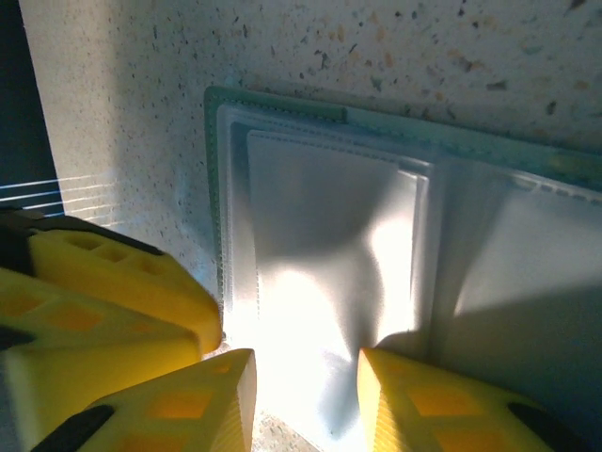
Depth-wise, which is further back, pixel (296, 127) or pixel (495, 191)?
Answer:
pixel (296, 127)
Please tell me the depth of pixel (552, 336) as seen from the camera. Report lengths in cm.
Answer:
6
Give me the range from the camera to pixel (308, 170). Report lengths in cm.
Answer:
9
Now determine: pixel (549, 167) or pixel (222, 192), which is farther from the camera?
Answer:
pixel (222, 192)
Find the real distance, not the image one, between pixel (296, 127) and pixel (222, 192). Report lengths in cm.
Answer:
5
